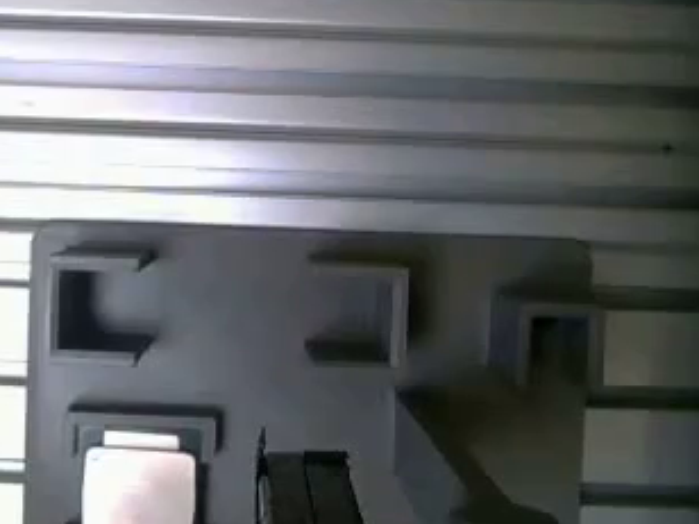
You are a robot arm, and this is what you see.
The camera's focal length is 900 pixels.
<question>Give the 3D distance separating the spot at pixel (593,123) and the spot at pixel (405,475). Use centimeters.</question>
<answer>The distance is about 15.3 cm.</answer>
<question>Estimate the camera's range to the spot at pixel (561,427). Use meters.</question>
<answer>Looks like 0.367 m.</answer>
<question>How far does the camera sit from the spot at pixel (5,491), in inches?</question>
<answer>13.7 in or so.</answer>
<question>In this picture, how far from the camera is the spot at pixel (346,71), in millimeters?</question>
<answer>Estimated at 349 mm.</answer>
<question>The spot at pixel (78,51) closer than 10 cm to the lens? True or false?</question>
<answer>false</answer>
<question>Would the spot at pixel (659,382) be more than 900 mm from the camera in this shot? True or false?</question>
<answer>false</answer>
